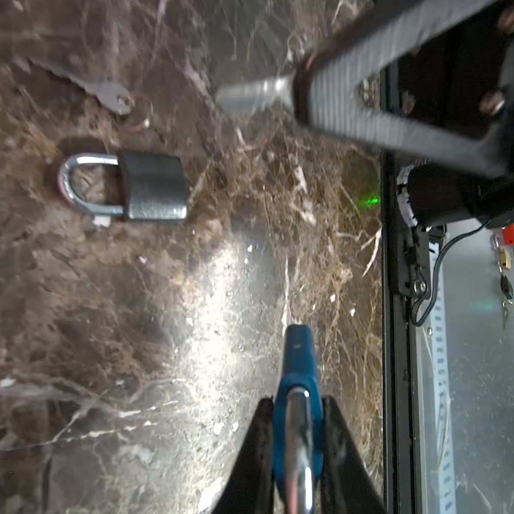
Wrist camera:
For my lab report, what is the width of the black padlock? approx. 2.9 centimetres
Estimate depth: the silver key @ (115, 99). approx. 14.1 centimetres
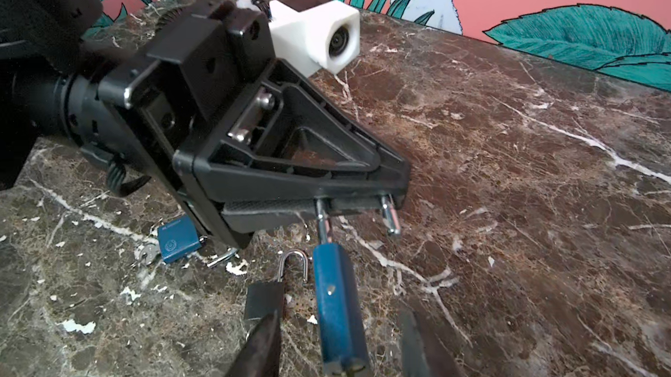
For my lab report, what is the width of the blue padlock @ (346, 358)? approx. 1.3 centimetres
Estimate depth: the blue padlock @ (346, 358). approx. 9.9 centimetres
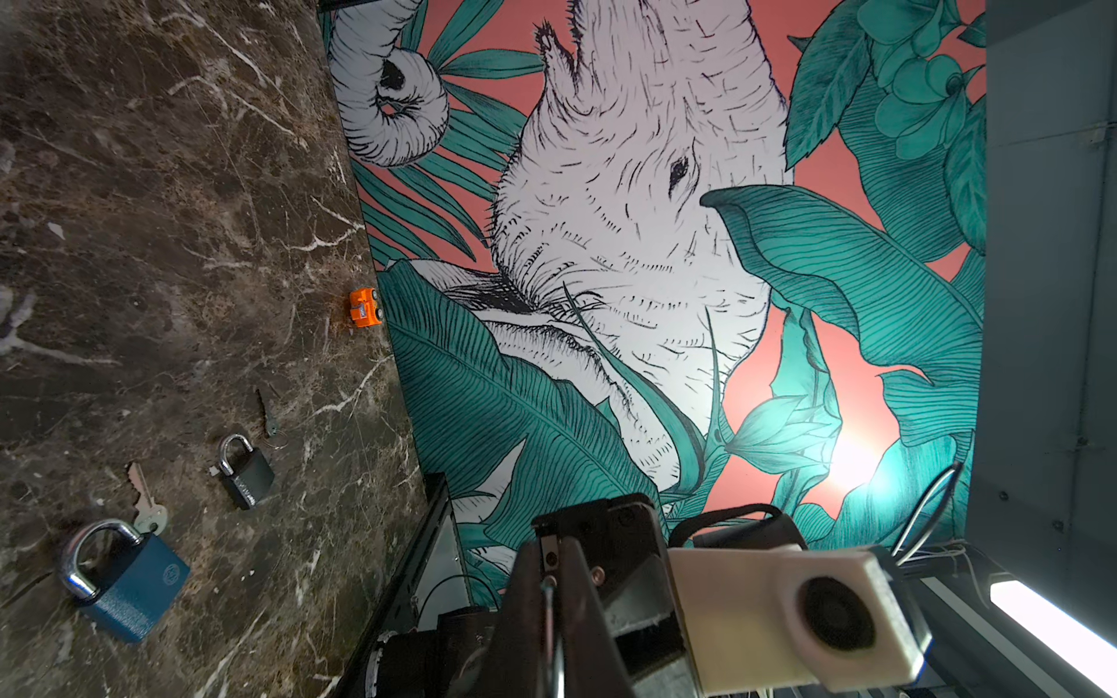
Estimate depth: the black padlock @ (246, 481). approx. 28.4 centimetres
